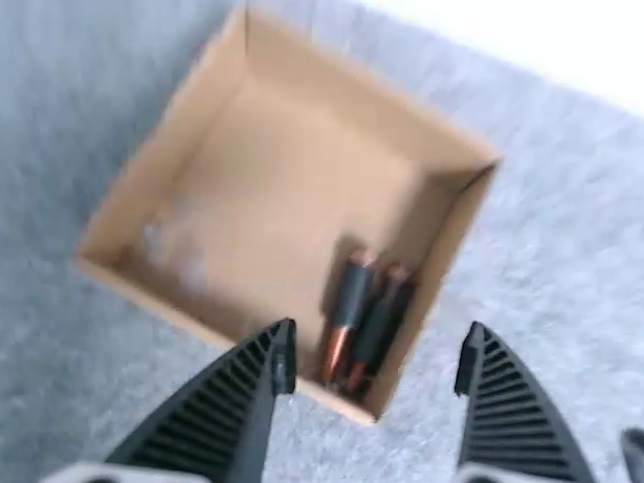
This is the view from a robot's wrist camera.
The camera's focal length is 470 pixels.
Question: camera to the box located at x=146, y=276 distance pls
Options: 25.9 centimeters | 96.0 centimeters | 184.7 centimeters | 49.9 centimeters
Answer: 25.9 centimeters

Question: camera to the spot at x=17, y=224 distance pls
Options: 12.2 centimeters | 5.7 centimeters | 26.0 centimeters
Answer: 26.0 centimeters

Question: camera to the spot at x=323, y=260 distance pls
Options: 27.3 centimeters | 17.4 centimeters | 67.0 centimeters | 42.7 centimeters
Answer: 27.3 centimeters

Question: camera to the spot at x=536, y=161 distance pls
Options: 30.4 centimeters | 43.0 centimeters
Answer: 30.4 centimeters

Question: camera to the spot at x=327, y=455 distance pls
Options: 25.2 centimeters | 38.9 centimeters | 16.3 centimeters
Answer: 25.2 centimeters

